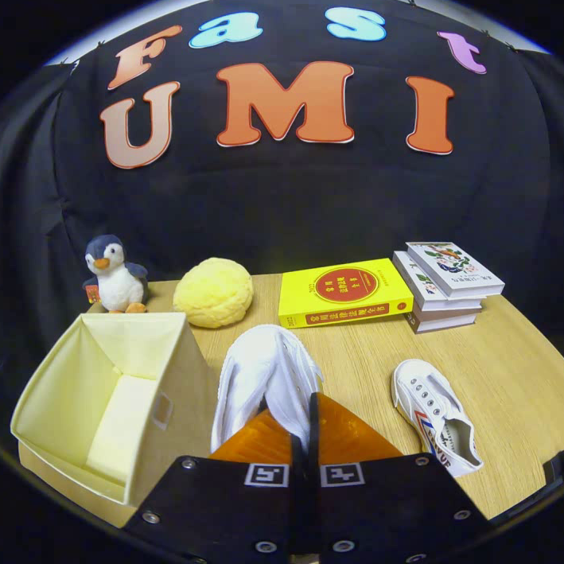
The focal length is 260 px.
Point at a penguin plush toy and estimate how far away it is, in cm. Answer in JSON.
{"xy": [121, 276], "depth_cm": 50.9}
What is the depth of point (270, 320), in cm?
52.2
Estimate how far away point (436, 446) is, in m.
0.21
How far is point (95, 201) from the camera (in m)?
0.64
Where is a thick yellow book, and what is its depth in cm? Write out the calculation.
Location: (347, 292)
Edge pixels: (279, 301), (406, 284)
Apparent size = √((406 - 279)² + (301 - 284)²) = 128 px
Real size ≈ 26.0 cm
Distance = focal length · real size / apparent size = 260 · 26.0 / 128 = 52.8 cm
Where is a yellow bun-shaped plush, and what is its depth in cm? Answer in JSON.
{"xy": [212, 296], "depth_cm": 45.5}
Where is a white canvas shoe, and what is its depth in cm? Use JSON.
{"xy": [428, 403], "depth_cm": 26.2}
